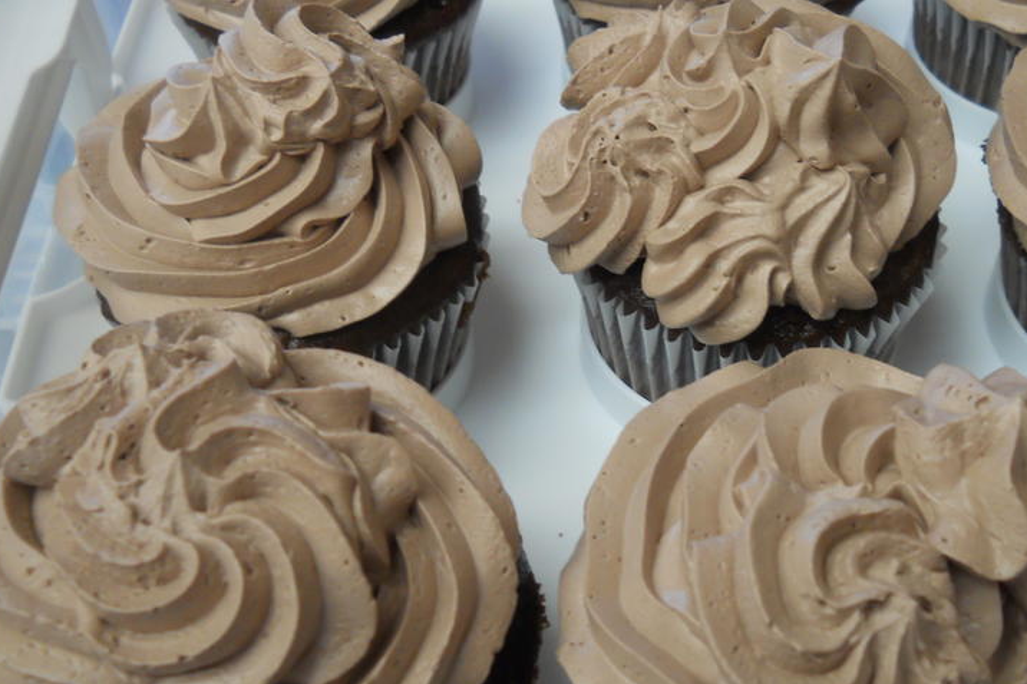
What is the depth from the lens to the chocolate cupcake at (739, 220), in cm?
24.3
